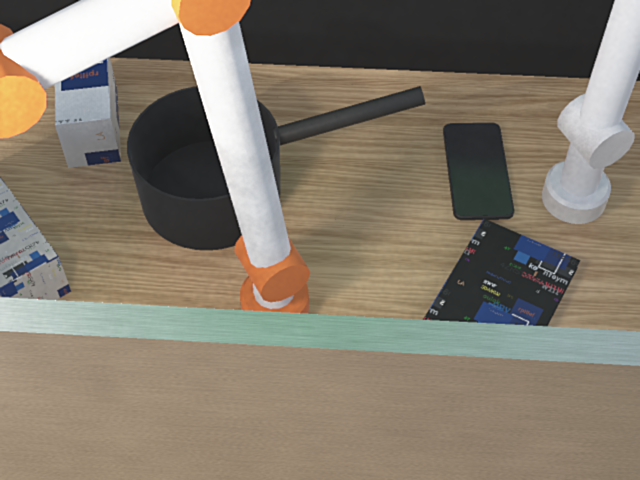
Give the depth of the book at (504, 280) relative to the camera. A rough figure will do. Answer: 1.14 metres.
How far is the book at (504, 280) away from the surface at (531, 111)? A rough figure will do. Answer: 0.27 metres.
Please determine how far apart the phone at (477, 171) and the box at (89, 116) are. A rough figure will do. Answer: 0.46 metres.
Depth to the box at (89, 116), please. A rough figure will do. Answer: 1.19 metres.
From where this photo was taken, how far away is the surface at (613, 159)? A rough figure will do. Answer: 1.12 metres.
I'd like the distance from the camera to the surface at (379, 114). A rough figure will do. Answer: 1.16 metres.
